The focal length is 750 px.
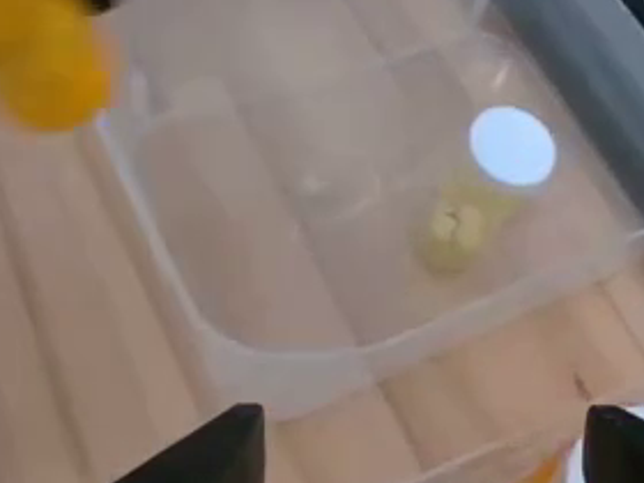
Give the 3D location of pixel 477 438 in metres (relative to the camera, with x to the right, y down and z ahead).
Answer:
(0.051, 0.065, 0.238)

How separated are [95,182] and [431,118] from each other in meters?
0.130

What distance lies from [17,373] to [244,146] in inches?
4.44

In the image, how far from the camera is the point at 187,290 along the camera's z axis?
251 mm

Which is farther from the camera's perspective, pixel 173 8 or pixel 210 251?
pixel 173 8

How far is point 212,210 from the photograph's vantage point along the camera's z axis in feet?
0.879

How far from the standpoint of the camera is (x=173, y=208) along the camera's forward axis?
266mm

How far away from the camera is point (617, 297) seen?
0.891ft

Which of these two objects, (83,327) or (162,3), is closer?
(83,327)

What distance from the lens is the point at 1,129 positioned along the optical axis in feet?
0.895

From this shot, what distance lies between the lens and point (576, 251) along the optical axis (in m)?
0.279

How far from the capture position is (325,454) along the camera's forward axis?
0.753 ft

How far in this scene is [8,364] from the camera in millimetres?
231

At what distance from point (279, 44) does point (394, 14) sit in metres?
0.054

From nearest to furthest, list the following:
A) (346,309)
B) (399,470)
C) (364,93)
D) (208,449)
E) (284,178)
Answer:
(208,449), (399,470), (346,309), (284,178), (364,93)

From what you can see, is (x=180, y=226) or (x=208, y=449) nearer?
(x=208, y=449)

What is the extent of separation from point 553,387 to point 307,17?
180 millimetres

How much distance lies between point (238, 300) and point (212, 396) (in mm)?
35

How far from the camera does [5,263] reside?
248 mm

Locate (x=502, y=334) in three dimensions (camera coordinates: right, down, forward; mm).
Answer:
(64, 33, 258)

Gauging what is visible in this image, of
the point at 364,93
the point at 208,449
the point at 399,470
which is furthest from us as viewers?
the point at 364,93

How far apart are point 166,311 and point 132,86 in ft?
0.309

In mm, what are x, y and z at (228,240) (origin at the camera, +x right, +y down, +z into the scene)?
(-32, 0, 263)
